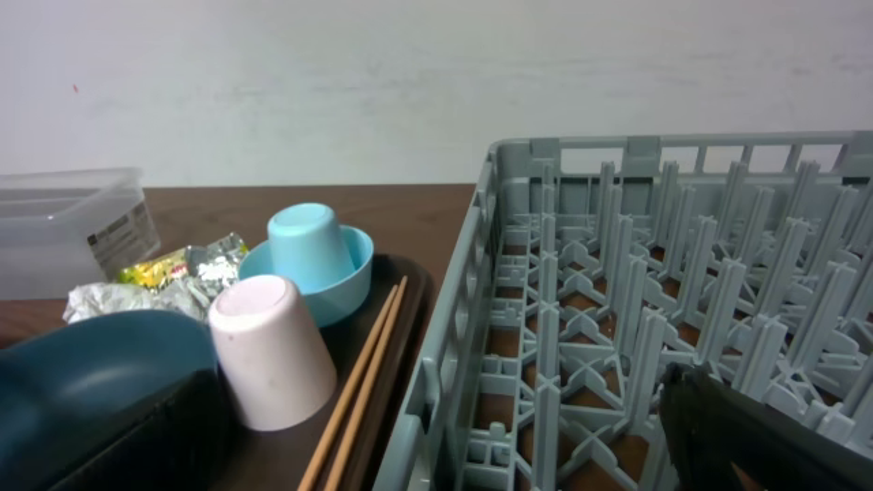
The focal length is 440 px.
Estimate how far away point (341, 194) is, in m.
0.63
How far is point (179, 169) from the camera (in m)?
0.70
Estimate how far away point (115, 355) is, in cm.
34.0
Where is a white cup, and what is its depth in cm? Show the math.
Pixel: (274, 356)
Endpoints: (248, 278), (296, 423)
Size in the image = sqrt((296 - 248)**2 + (423 - 278)**2) = 153 px
True size ~ 10.0 cm
Depth = focal length * true size / size in the image = 440 * 10.0 / 153 = 28.8 cm
